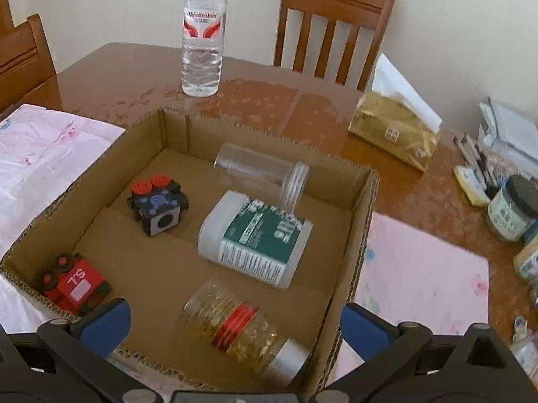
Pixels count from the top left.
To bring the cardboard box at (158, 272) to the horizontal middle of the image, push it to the right.
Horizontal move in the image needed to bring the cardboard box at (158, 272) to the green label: right.
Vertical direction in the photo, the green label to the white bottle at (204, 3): up.
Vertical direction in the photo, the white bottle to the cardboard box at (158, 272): down.
